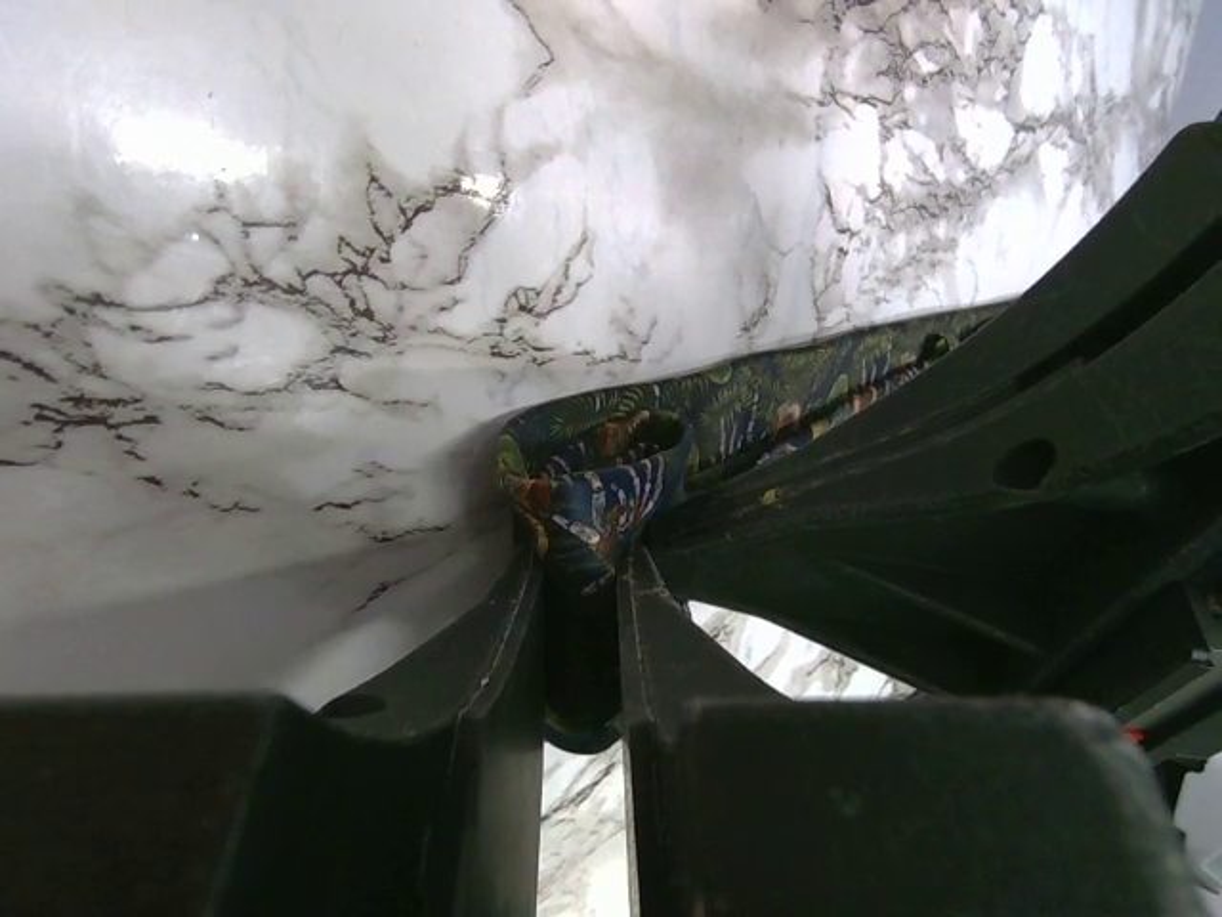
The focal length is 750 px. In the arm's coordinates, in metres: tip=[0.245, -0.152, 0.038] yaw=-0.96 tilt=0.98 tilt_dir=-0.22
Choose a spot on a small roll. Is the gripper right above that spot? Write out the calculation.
Small roll: pixel (583, 478)
Going straight down, the gripper lands at: (502, 530)
Offset right in the picture: about -0.014 m, ignoring height (the point only appears right of the landing spot because of the viewpoint)
Offset up in the picture: about 0.023 m
Picture right, in the arm's axes = (cos(yaw), sin(yaw)) = (cos(-0.96), sin(-0.96)) = (0.574, -0.819)
Picture up, in the arm's axes = (-sin(yaw), cos(yaw)) = (0.819, 0.574)
Move = offset right * picture right + offset up * picture up = -0.014 * (0.574, -0.819) + 0.023 * (0.819, 0.574) = (0.011, 0.025) m
New position = tip + move = (0.245, -0.152) + (0.011, 0.025) = (0.256, -0.127) m
Length of the move = sqrt(0.011^2 + 0.025^2) = 0.027 m
Lined up (within 0.02 m)? 0.027 >= 0.02, so no
